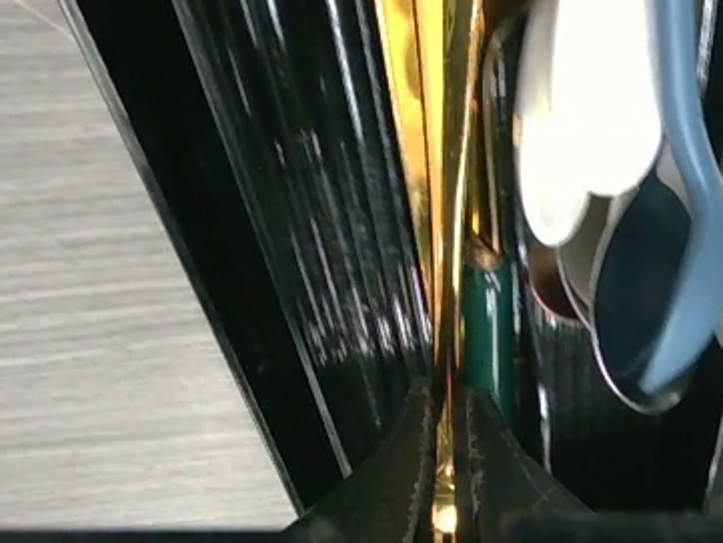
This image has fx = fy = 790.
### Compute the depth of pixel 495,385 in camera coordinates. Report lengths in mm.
172 mm.

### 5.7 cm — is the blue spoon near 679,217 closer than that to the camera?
No.

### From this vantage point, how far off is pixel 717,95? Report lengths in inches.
5.8 in.

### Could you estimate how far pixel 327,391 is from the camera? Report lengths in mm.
198 mm.

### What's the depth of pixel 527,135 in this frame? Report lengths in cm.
13.0 cm.

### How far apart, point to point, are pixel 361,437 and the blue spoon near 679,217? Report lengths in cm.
11.0 cm.

